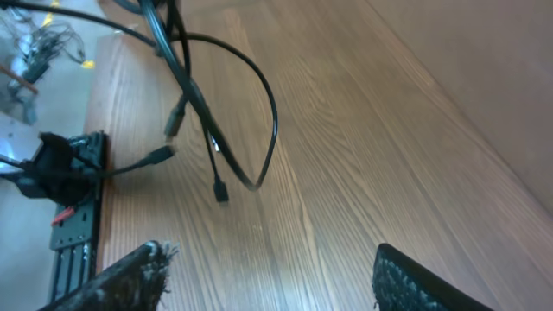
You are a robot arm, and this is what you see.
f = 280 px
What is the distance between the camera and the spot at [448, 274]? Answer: 0.417 metres.
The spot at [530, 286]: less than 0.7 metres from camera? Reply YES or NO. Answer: YES.
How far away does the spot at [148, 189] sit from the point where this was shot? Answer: 0.539 metres.
